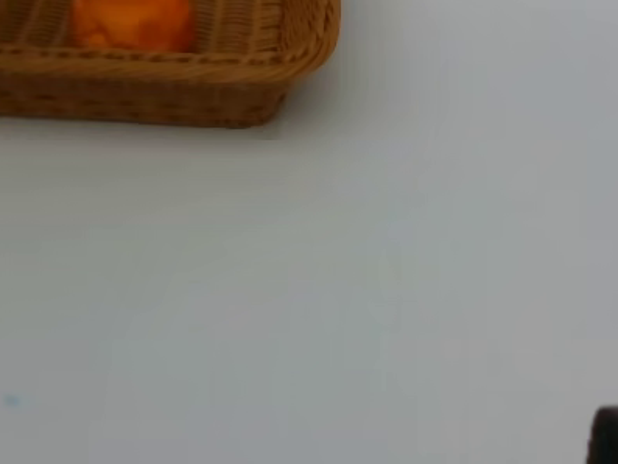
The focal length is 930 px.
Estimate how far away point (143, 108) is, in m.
0.55
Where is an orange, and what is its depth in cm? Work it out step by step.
Location: (131, 5)
Endpoints: (73, 4), (193, 9)
Apparent size = sqrt((193 - 73)^2 + (9 - 4)^2) = 120 px
Actual size ≈ 6.9 cm
Depth = focal length * actual size / apparent size = 930 * 6.9 / 120 = 53.5 cm
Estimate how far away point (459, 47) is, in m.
0.61
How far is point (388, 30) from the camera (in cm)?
62.7
